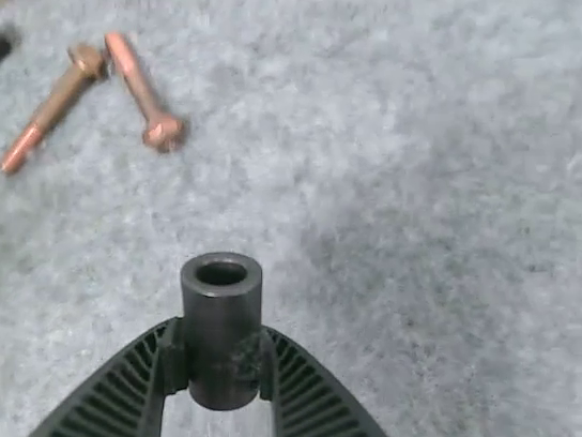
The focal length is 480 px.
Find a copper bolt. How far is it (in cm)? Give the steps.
Position in the image: (86, 69)
Opposite edges: (19, 168), (94, 48)
Apparent span = sqrt((94 - 19)**2 + (168 - 48)**2) = 142 px
Actual span ~ 7.1 cm
Distance from the camera = focal length * actual span / apparent span = 480 * 7.1 / 142 = 24.0 cm
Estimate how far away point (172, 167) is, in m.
0.236
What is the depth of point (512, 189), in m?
0.216
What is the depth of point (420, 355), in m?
0.204
